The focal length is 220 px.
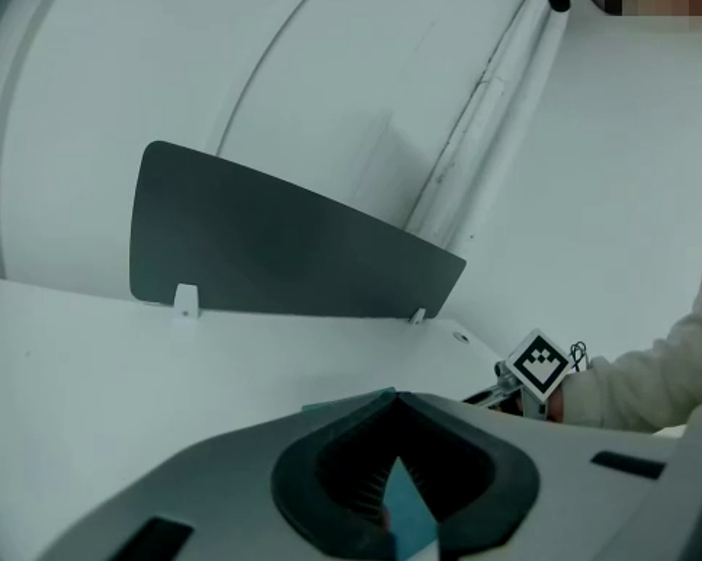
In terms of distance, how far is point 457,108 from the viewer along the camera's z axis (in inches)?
20.57

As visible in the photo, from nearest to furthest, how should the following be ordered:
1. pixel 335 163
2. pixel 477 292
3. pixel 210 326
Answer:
pixel 210 326 < pixel 335 163 < pixel 477 292

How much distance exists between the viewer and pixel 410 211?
639 millimetres

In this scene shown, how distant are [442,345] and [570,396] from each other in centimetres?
48.1

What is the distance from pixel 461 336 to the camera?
74.7 centimetres

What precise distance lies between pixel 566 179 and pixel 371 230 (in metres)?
0.783

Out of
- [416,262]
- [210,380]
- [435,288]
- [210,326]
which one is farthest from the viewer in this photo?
[435,288]

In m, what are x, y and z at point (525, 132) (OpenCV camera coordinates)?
(0.638, -0.590, 0.586)

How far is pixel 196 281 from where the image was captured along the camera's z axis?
1.116ft

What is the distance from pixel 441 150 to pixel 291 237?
52.8cm

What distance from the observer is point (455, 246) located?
704 mm

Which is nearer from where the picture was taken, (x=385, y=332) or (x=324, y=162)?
(x=324, y=162)

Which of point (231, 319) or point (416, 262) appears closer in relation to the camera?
point (231, 319)

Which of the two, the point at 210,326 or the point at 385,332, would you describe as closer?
the point at 210,326

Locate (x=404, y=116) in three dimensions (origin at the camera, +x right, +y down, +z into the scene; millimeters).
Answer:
(121, -425, 480)

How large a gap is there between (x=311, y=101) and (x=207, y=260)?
0.361 metres

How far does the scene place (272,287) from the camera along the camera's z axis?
414 millimetres

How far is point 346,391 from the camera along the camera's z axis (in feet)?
1.154

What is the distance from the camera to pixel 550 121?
0.543 m

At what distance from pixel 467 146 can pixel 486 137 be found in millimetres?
255

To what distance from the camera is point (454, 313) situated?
829 mm

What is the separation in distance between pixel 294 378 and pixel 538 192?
951mm

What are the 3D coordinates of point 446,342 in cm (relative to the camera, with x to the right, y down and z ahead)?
(31.4, 20.7, 66.2)
